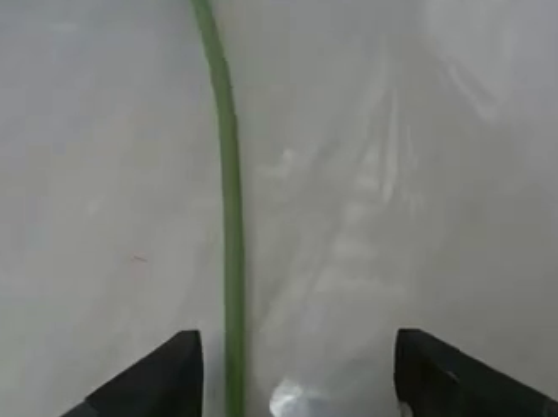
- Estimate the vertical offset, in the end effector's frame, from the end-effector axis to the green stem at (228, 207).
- Up: 2.3 cm
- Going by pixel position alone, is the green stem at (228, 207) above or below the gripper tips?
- Above
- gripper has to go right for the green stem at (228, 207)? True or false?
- False
